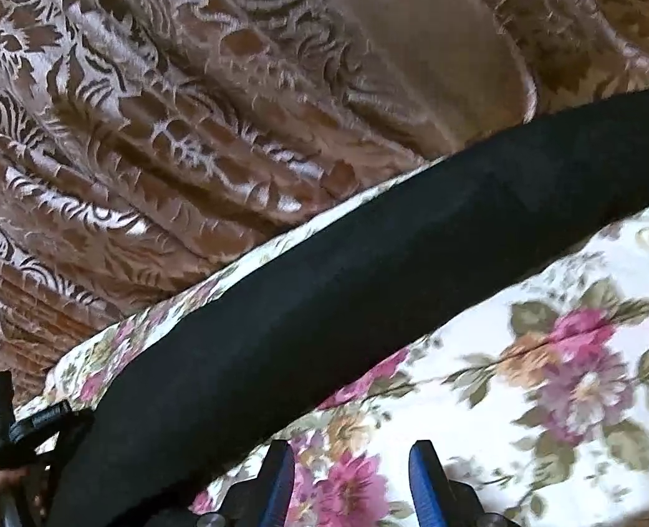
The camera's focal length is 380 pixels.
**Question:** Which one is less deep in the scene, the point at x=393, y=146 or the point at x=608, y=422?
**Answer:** point at x=608, y=422

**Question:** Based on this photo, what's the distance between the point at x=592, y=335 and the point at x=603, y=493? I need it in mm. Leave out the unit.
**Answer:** 72

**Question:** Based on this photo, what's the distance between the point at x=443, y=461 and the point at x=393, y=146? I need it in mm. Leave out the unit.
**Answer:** 319

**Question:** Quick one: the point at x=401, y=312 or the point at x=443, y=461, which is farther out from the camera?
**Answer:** point at x=401, y=312

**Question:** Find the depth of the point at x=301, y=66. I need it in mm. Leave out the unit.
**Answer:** 357

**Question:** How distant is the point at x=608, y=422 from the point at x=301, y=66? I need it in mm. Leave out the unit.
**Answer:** 384

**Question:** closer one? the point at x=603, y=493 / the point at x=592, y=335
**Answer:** point at x=603, y=493

